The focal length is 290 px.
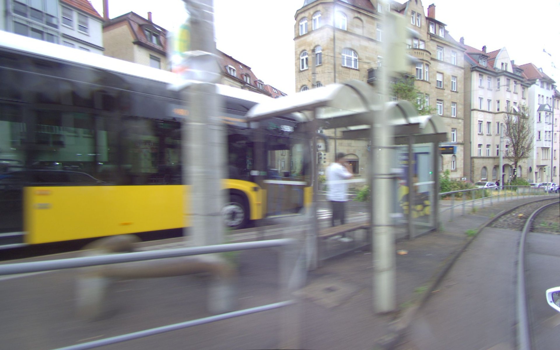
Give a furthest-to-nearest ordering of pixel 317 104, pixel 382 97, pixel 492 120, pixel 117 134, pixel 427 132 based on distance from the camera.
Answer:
pixel 492 120
pixel 427 132
pixel 117 134
pixel 317 104
pixel 382 97

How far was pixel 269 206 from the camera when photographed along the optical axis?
7648mm

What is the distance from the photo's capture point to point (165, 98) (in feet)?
18.1

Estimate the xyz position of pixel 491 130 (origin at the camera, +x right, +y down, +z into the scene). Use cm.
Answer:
(3286, -704, 4502)

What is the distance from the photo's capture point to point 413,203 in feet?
24.6

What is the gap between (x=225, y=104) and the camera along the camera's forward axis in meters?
3.58

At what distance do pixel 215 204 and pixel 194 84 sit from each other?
141 centimetres

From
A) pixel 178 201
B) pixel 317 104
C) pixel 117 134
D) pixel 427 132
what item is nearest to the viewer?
pixel 317 104

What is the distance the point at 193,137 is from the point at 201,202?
0.78 meters

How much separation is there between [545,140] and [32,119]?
7418 cm

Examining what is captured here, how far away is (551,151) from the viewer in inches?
2361

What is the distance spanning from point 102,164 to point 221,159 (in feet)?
8.13

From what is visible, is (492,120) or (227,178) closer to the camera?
(227,178)

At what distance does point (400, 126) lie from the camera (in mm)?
6094

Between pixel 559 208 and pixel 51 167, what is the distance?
66.2 ft

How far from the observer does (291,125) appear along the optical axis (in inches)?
311

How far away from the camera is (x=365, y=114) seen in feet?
16.7

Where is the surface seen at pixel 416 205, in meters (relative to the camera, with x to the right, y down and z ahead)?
(3.43, 0.70, 7.35)

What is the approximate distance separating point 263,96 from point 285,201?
3.80 m

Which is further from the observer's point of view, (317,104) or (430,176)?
(430,176)

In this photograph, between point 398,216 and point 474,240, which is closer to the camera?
point 398,216

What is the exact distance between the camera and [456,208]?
10.6 meters

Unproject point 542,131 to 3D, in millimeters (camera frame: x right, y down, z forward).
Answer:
(49277, -8222, 54334)
